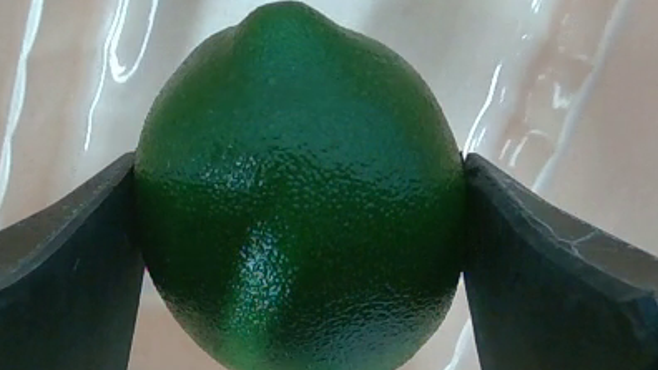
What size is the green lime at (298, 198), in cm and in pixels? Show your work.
Actual size ≈ 7.1 cm
Endpoints: (174, 75), (432, 332)
Size in pixels = √((432 − 174)² + (332 − 75)²) = 364 px
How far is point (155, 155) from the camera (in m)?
0.123
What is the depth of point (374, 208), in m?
0.111
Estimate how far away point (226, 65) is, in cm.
12.1
